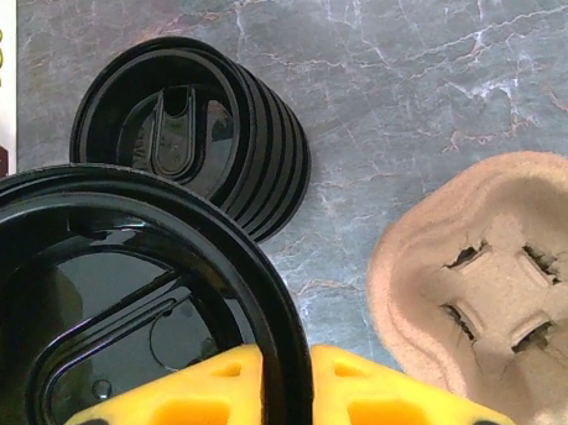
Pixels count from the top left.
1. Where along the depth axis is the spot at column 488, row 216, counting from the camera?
20.8 centimeters
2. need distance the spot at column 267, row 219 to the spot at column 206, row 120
5.4 centimeters
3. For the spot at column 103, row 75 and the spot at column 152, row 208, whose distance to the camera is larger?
the spot at column 103, row 75
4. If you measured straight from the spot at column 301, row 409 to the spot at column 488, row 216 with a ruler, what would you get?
15.0 centimeters
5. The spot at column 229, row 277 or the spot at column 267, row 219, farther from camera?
the spot at column 267, row 219
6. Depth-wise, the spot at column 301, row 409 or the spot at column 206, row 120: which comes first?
the spot at column 301, row 409
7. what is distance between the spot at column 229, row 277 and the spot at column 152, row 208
2.0 centimeters
